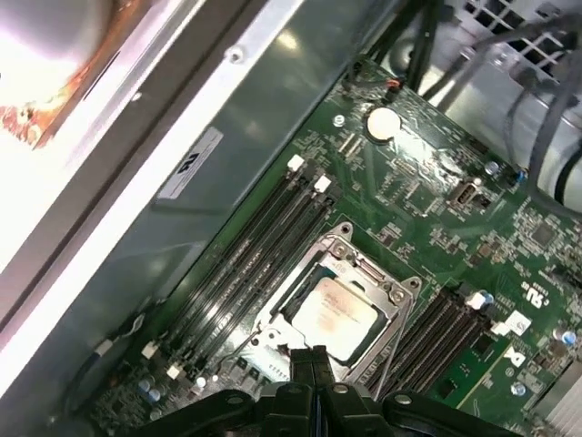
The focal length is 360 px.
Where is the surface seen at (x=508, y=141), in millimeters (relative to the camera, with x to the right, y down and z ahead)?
(147, -54, 239)

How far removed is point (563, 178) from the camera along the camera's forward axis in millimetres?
228

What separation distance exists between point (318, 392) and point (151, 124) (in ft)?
0.306

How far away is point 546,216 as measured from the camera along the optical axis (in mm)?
225

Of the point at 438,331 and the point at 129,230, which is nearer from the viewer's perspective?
the point at 129,230

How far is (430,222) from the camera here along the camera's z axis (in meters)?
0.229

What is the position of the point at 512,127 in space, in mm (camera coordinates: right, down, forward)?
(149, -63, 239)

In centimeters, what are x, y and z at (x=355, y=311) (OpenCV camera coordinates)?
(4.1, 5.5, 22.3)

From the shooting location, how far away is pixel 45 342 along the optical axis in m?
0.091

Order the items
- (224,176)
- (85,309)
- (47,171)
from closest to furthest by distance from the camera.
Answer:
(85,309) → (224,176) → (47,171)

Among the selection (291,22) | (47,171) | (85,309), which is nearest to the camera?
(291,22)

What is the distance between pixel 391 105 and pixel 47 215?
0.667ft

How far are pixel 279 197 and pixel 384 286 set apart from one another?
0.087 meters

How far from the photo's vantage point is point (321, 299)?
22.4 centimetres

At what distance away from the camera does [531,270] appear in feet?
0.741

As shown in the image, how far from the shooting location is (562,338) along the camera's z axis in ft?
0.718

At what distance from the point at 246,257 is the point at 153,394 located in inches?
4.23

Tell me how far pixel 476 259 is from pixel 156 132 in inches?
8.31

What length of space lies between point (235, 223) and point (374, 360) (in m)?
0.125

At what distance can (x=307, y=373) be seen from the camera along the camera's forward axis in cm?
12.9

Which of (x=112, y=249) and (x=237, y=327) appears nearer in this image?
(x=112, y=249)

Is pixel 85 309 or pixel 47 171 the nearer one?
pixel 85 309

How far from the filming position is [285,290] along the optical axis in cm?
23.2
